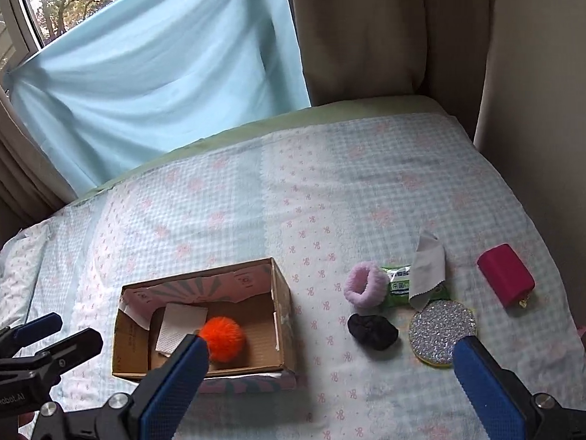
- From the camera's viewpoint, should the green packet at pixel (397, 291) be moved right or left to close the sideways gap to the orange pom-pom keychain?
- left
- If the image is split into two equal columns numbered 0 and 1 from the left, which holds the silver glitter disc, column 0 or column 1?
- column 1
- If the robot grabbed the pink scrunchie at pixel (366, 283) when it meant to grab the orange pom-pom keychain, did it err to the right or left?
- right
